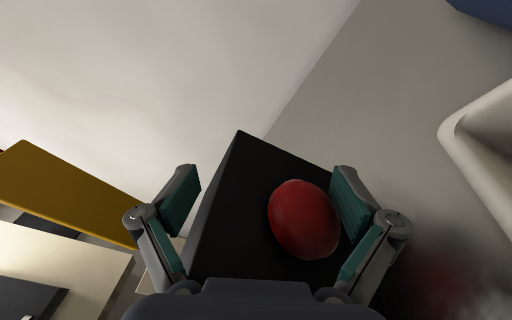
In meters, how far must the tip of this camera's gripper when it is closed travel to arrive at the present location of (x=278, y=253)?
0.051

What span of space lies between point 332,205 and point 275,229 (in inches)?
1.79

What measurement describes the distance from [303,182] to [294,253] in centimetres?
4.5

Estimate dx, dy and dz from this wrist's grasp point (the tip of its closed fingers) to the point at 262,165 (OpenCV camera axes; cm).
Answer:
(0.0, -0.8, 1.8)

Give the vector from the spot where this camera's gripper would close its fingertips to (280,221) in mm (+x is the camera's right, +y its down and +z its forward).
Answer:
(9, 23, -29)

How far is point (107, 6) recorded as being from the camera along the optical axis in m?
0.471

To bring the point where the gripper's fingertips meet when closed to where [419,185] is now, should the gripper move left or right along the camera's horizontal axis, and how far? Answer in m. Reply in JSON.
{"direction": "right", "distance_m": 0.112}

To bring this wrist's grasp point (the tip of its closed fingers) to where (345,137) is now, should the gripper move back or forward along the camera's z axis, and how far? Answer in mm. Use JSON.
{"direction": "forward", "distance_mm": 96}

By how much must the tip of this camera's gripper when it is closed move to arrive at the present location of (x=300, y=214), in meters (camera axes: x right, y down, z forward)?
(0.021, 0.019, -0.028)

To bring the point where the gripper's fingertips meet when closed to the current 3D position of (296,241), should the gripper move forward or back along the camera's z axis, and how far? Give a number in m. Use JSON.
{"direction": "back", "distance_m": 0.033}

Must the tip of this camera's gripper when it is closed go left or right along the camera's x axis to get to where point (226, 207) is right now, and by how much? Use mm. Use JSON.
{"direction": "left", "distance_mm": 25}

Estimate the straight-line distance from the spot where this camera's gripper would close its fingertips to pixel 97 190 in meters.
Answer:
0.166

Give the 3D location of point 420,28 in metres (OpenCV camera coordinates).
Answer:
(0.170, -0.136, 0.190)

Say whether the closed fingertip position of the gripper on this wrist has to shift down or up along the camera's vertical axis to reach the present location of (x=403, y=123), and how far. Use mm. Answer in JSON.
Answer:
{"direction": "up", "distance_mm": 46}

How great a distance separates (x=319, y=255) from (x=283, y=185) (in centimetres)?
4.6

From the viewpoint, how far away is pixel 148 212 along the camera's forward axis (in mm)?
92

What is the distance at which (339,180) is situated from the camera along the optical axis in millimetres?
116

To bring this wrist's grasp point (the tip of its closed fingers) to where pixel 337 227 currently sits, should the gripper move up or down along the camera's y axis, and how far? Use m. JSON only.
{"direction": "down", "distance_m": 0.030}

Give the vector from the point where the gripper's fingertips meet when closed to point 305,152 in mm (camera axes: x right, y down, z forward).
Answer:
(79, -26, 180)

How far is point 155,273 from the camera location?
0.074 meters
